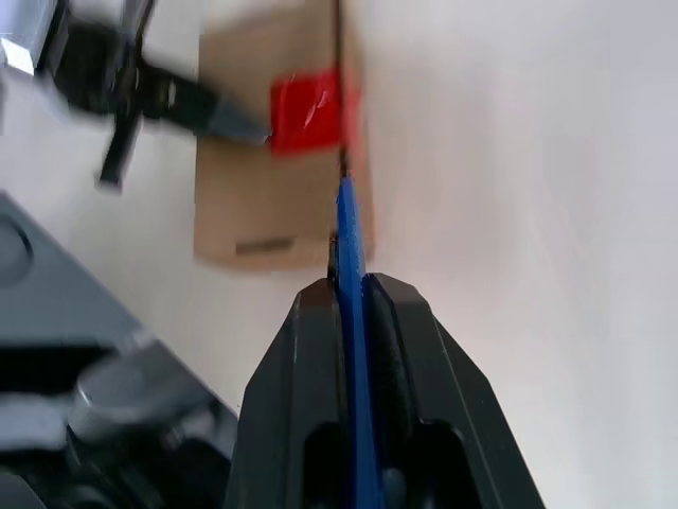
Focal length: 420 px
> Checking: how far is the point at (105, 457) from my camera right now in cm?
37 centimetres
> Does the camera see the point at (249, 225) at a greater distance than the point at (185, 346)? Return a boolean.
false
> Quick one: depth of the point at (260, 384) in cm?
6 centimetres
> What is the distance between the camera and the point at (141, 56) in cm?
20 centimetres
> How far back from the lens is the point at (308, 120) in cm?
21 centimetres
